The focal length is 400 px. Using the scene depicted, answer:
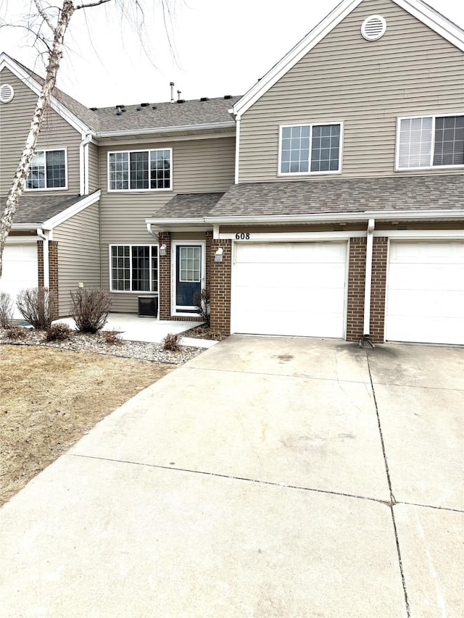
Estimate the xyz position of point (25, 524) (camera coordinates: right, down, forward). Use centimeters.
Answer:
(-143, 149, 274)

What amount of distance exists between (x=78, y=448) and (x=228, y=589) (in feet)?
7.37

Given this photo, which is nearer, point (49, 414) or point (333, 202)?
point (49, 414)

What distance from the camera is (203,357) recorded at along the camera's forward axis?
754 centimetres

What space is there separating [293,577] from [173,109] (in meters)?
15.9

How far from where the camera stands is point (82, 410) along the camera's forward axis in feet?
15.9

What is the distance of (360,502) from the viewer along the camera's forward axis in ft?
10.0

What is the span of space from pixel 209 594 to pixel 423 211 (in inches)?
319

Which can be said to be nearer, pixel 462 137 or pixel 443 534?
pixel 443 534

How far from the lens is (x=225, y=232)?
31.5ft

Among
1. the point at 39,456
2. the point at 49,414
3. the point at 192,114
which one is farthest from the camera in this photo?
the point at 192,114

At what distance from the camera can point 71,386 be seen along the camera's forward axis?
5.67 metres

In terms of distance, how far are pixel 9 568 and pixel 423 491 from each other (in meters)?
3.00

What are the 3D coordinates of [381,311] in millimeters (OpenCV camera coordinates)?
(3335, 65, 8820)

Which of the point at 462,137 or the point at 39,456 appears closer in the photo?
the point at 39,456

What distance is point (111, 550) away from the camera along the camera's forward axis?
2488 millimetres

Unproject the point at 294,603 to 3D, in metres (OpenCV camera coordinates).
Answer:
(0.33, 1.57, 2.11)

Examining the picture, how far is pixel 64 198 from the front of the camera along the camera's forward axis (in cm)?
1335

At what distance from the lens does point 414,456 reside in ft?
12.5

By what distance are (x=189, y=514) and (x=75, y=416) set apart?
2.36 m

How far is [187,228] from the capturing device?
11.8m

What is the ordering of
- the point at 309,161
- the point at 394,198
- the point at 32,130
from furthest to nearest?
the point at 309,161 > the point at 394,198 > the point at 32,130

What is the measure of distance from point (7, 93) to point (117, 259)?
681cm
